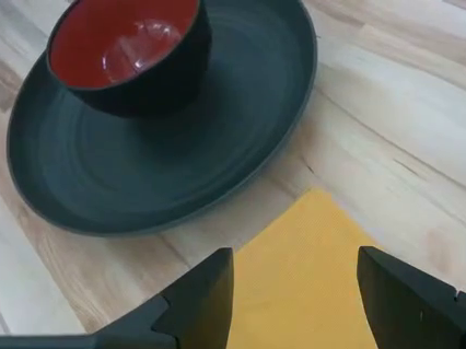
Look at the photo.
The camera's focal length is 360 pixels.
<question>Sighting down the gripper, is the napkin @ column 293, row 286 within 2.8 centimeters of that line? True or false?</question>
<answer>False.</answer>
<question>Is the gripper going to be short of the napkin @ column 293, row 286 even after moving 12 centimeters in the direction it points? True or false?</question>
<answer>False.</answer>
